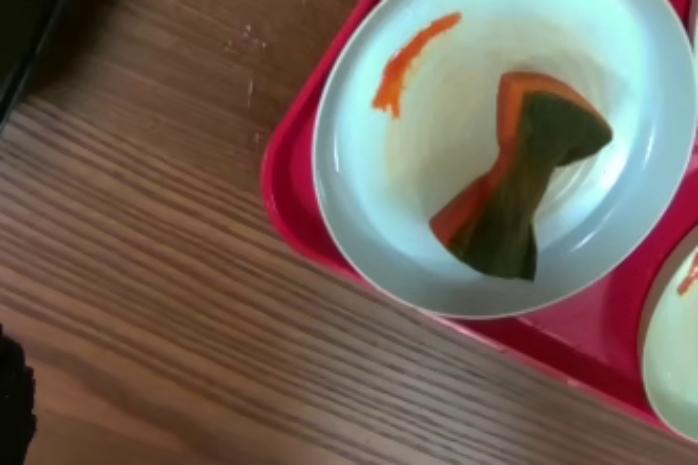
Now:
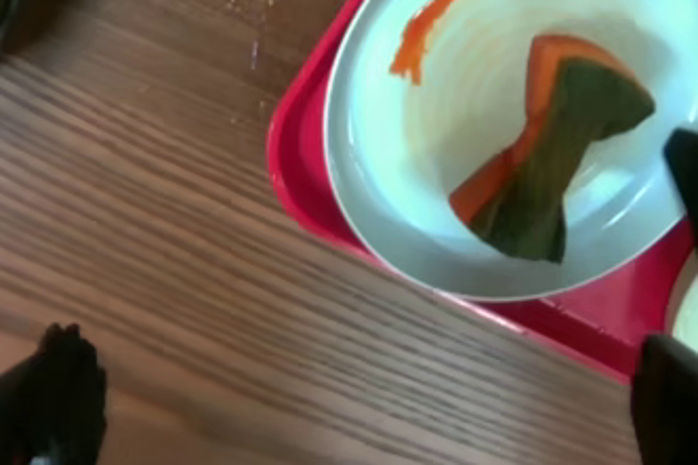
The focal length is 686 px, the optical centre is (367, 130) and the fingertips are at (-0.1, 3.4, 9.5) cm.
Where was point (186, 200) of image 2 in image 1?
[187, 227]
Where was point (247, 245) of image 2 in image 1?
[243, 268]
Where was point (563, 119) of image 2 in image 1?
[530, 146]
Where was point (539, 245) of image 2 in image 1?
[511, 263]
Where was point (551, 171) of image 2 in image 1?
[521, 194]
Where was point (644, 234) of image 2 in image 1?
[612, 253]
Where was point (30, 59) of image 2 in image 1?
[48, 99]
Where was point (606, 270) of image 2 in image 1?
[577, 288]
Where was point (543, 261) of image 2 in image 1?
[516, 280]
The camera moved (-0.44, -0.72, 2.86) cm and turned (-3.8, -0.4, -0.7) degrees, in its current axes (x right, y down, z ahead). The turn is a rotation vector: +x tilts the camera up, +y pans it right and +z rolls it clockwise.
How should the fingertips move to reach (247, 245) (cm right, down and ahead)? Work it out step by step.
Match in image 1: (243, 268)
Lens distortion: small
With the camera's turn undone = (243, 268) rotated by (3.8, 0.4, 0.7) degrees = (248, 220)
Shift in y = 220 - 245 = -25 px
Pixels from centre = 220 - 130 = 90 px
Depth = (focal length × move down - pixels from centre × move ahead) / shift = (686 × (-0.72) - 90 × 2.86) / (-25) = (-493.92 - 257.4) / (-25) = -751.32 / (-25) = 30.1 cm
Right of the camera = (x - centre x) × depth / focal length = (247 - 367) × 30.1 / 686 = -5.3 cm
Down from the camera = (y - centre y) × depth / focal length = (245 - 130) × 30.1 / 686 = 5.0 cm
Offset = (right, down, depth) - fingertips = (-5.3, 5.0, 30.1) - (-0.1, 3.4, 9.5) = (-5.2, 1.6, 20.6) cm
Between the fingers? no
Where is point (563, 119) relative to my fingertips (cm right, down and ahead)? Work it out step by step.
Match in image 1: (530, 146)
Lens distortion: small
With the camera's turn undone = (530, 146) rotated by (3.8, 0.4, 0.7) degrees = (535, 102)
Shift in x = 535 - 563 = -28 px
Pixels from centre = 535 - 367 = 168 px
Depth = (focal length × move right - pixels from centre × move ahead) / shift = (686 × (-0.44) - 168 × 2.86) / (-28) = (-301.84 - 480.48) / (-28) = -782.32 / (-28) = 27.9 cm
Right of the camera = (x - centre x) × depth / focal length = (563 - 367) × 27.9 / 686 = 8.0 cm
Down from the camera = (y - centre y) × depth / focal length = (119 - 130) × 27.9 / 686 = -0.4 cm
Offset = (right, down, depth) - fingertips = (8.0, -0.4, 27.9) - (-0.1, 3.4, 9.5) = (8.1, -3.8, 18.4) cm
Between the fingers? no
